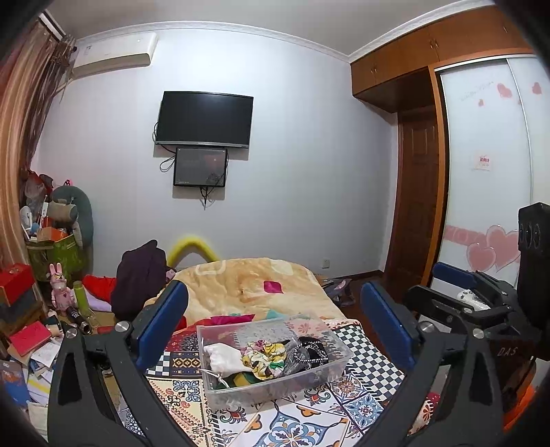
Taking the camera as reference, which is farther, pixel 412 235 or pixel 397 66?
pixel 412 235

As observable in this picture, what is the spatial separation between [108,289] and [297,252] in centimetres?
158.0

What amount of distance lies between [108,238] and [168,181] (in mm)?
715

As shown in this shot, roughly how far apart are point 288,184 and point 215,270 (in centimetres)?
110.4

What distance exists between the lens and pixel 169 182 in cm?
146.4

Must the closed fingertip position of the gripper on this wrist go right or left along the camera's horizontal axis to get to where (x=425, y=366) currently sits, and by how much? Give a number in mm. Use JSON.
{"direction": "right", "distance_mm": 52}

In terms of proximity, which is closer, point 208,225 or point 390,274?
point 208,225

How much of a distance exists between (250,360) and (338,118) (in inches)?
83.26

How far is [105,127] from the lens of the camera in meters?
1.167

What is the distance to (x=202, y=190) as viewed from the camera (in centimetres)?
156.6

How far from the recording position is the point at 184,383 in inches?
10.95

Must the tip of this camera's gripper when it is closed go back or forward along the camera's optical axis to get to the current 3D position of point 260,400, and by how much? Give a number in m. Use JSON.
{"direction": "forward", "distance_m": 0.128}

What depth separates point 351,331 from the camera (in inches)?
18.28

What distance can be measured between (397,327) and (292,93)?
6.550 ft

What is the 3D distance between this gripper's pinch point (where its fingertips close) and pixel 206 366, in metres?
0.261

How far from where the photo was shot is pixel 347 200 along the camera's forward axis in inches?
80.73

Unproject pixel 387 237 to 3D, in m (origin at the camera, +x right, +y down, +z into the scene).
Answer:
(1.368, 0.186, 2.320)

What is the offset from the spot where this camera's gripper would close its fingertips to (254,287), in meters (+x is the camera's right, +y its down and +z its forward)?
(-0.092, 0.250, 0.754)

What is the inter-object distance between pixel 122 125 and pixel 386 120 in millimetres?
2735

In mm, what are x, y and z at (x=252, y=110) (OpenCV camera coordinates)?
(-192, -922, 1576)

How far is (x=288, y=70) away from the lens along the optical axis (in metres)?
1.601

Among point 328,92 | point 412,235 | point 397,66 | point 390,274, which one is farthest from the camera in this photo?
point 390,274

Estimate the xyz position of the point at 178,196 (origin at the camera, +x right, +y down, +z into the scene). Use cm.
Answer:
(-74.9, -19.9, 151.0)

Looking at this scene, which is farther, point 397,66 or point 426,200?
point 426,200

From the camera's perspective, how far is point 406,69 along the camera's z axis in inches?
45.01

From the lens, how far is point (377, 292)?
0.313 feet

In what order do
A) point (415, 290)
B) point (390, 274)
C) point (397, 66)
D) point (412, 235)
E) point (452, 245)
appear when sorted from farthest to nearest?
point (390, 274), point (412, 235), point (397, 66), point (452, 245), point (415, 290)
